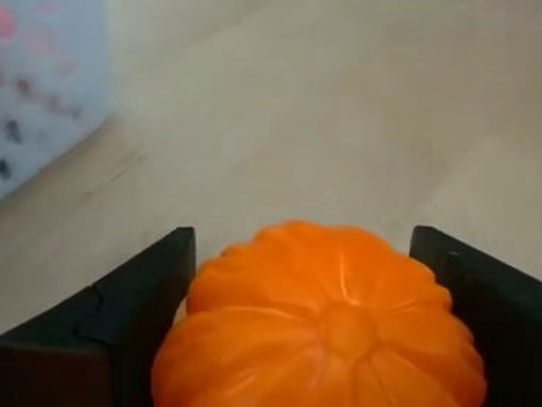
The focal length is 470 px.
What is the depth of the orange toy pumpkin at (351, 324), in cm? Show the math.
Actual span ≈ 4.2 cm
Opposite edges: (177, 324), (462, 324)
Span in the image = 462 − 177 = 285 px
Distance from the camera = focal length × actual span ÷ span in the image = 470 × 4.2 ÷ 285 = 6.9 cm
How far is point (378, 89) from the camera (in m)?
0.15
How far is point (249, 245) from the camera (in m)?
0.08
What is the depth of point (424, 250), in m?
0.10
